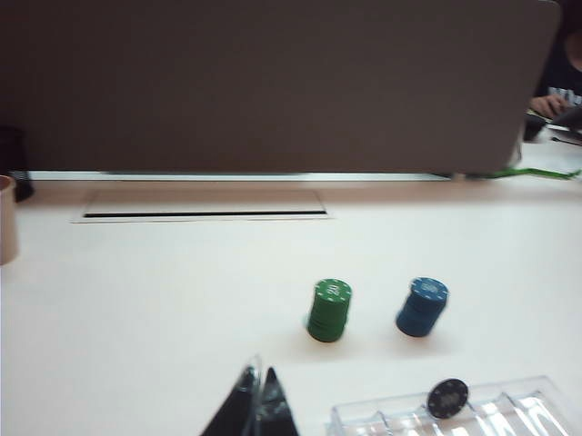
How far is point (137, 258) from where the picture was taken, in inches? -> 21
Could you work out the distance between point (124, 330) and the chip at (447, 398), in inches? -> 12
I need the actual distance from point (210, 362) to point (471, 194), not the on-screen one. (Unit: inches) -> 24
